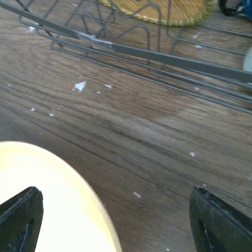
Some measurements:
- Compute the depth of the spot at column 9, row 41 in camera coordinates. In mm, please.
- 348 mm.
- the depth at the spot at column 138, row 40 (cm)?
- Estimated at 30.6 cm.
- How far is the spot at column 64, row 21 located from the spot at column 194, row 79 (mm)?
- I get 239 mm.
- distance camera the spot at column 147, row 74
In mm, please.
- Looks like 283 mm.
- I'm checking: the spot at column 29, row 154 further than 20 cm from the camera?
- No
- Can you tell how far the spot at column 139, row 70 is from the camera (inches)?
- That's 11.3 in.
